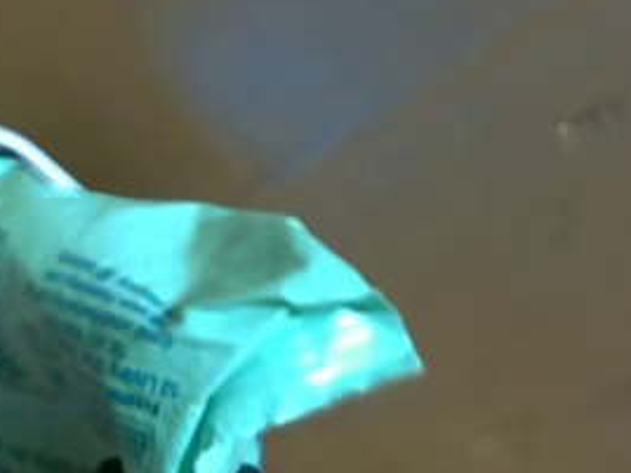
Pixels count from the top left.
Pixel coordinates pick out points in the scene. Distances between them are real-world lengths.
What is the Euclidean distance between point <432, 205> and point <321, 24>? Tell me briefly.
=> 75 millimeters
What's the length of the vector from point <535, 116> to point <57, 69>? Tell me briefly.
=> Approximately 184 millimeters.
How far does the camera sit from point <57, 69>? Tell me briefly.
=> Its depth is about 303 millimeters.
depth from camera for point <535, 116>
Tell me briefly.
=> Approximately 250 millimeters.
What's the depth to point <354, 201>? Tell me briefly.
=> Its depth is about 289 millimeters.
